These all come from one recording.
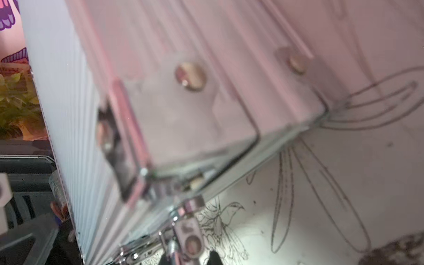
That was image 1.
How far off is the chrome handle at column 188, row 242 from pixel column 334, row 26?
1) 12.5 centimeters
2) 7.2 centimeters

2)

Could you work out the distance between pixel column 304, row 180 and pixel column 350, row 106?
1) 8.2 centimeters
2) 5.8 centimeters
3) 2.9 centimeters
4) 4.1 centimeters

3)

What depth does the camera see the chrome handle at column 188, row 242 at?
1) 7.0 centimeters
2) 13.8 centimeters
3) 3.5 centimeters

1)

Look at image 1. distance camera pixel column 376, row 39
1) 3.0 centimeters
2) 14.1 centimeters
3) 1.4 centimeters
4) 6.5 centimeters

4)

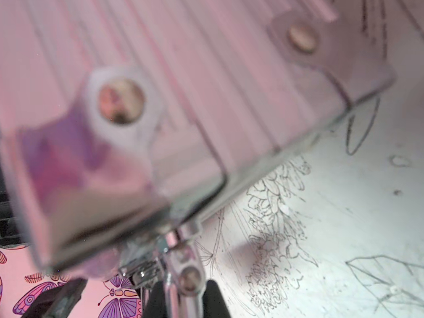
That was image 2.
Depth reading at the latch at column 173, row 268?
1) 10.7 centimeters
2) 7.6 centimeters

2)

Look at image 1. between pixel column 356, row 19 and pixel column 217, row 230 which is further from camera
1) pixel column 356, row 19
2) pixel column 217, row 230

2)

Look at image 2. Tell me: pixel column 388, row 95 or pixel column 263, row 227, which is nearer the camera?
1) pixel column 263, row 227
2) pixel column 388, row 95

2)

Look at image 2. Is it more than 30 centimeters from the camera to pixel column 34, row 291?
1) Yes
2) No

1)

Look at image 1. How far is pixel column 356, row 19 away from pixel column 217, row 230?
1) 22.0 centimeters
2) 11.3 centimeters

2)

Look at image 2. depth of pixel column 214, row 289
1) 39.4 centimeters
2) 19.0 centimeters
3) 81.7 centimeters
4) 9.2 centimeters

4)

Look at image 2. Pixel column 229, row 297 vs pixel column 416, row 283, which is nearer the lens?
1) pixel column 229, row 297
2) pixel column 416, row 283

2)

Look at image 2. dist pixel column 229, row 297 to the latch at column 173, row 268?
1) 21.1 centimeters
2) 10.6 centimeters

1)

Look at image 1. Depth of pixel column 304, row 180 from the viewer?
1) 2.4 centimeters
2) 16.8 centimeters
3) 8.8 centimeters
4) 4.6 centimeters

3)

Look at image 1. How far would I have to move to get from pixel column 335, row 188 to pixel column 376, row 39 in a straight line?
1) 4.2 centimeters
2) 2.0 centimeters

1)

